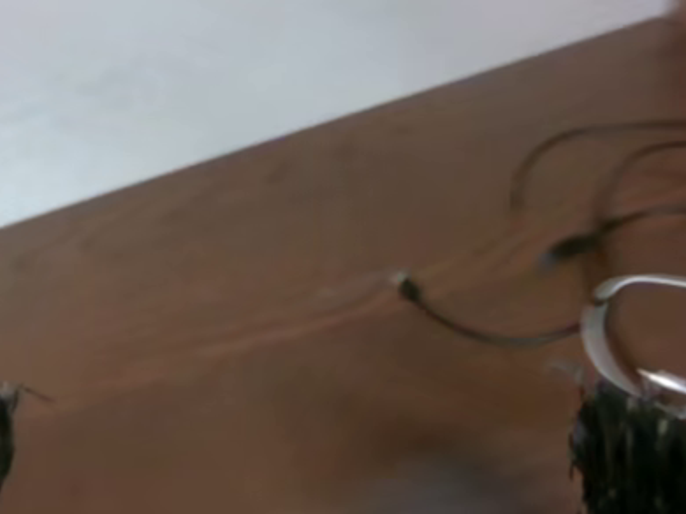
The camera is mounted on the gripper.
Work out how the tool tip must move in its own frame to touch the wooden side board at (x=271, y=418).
0.8cm to the left, then 24.3cm down, then 26.8cm forward
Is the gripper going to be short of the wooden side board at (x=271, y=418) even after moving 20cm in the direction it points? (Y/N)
Y
